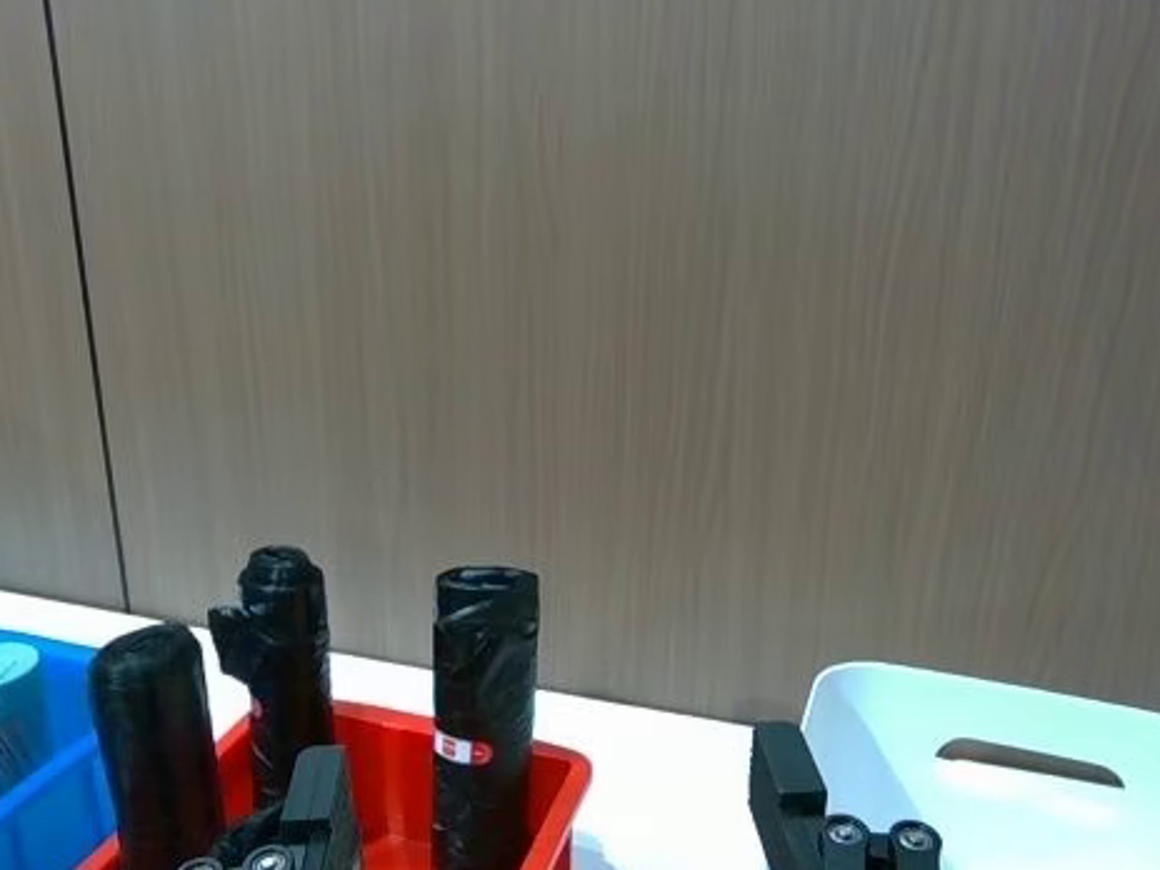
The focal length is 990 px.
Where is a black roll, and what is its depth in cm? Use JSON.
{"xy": [486, 628], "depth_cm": 41.5}
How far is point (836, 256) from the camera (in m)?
0.513
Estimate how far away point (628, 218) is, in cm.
54.2
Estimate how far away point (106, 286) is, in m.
0.667
